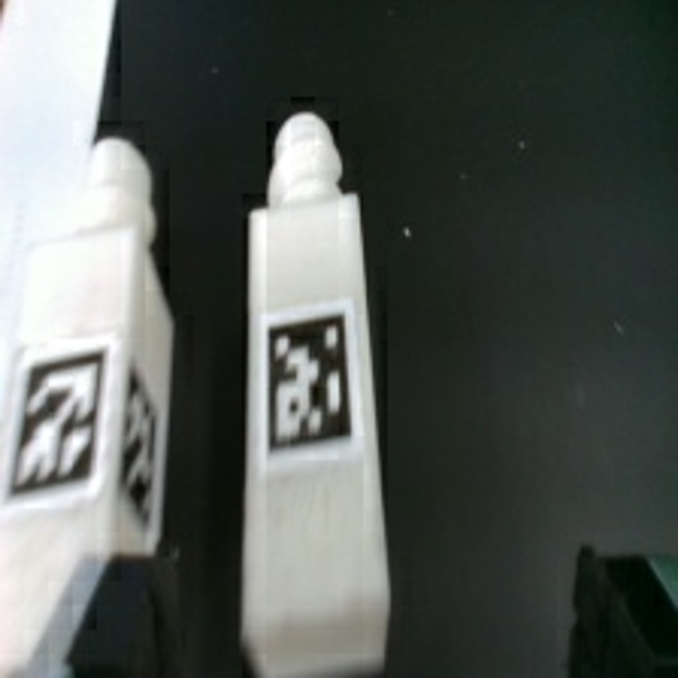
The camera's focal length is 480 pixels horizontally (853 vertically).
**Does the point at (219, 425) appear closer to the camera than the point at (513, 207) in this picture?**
Yes

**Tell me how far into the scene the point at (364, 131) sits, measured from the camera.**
18.3 centimetres

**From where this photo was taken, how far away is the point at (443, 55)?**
19.5 centimetres

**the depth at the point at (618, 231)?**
16.5 centimetres

